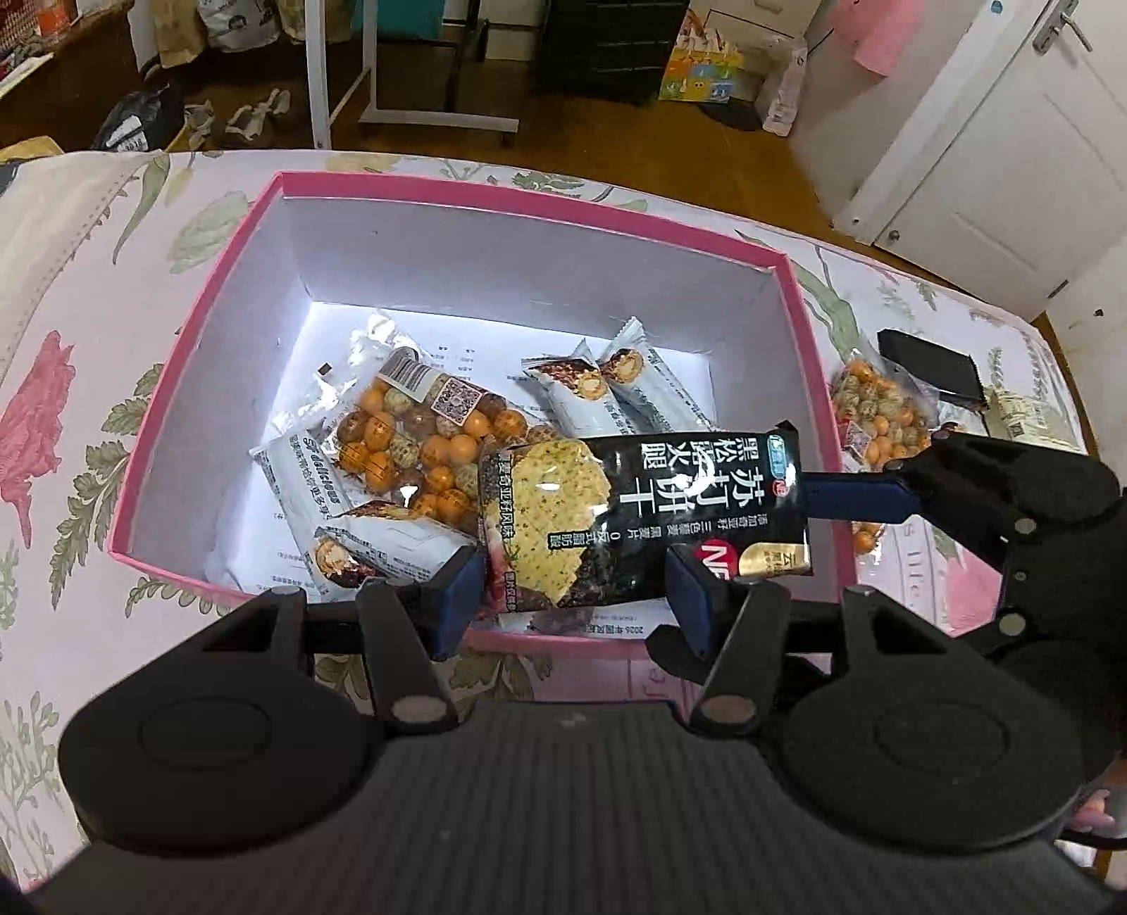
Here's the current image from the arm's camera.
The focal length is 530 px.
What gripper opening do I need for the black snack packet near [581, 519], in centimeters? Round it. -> 5 cm.
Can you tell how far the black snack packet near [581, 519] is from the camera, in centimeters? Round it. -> 16 cm.
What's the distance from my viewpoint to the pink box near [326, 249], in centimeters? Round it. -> 26 cm.
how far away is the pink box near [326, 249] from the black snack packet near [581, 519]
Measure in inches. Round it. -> 9 in.
